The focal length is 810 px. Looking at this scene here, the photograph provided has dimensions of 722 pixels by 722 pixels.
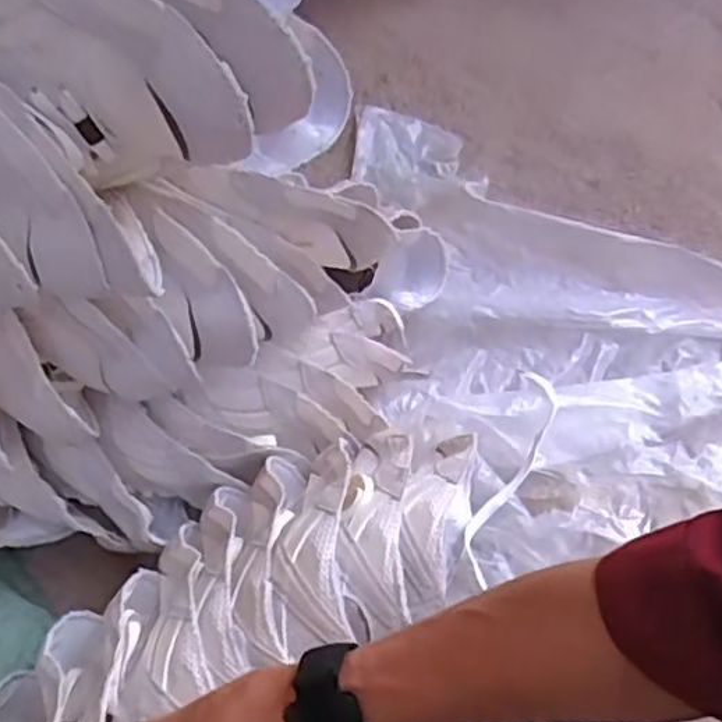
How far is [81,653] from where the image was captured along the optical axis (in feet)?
1.699

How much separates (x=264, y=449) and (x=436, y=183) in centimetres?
36.8

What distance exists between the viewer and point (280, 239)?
0.534m

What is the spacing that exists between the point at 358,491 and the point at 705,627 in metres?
0.265

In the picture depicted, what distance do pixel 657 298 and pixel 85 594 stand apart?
59.9 centimetres

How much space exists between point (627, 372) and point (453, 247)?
0.208 metres

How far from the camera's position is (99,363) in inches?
19.36

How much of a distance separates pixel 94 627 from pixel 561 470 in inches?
15.32

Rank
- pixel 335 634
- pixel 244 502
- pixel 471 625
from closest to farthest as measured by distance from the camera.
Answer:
pixel 471 625, pixel 335 634, pixel 244 502

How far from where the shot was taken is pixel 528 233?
82.5cm

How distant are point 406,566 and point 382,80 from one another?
669 mm

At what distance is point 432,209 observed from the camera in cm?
84.2

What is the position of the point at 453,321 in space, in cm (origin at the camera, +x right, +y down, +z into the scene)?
(8.4, -3.6, 76.4)

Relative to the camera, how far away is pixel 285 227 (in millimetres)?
537

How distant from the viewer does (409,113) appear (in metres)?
0.953

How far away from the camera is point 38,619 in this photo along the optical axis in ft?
1.816

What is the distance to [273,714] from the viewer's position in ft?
1.216

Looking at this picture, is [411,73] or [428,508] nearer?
[428,508]

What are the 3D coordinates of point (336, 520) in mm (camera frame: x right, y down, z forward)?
(-17, 103, 516)

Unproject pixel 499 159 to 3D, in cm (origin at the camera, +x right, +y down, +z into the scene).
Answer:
(15.6, -23.0, 95.2)

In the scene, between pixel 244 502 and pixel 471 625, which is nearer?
pixel 471 625

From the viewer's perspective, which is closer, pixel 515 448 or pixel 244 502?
pixel 244 502

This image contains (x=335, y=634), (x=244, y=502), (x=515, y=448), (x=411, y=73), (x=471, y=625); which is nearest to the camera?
(x=471, y=625)
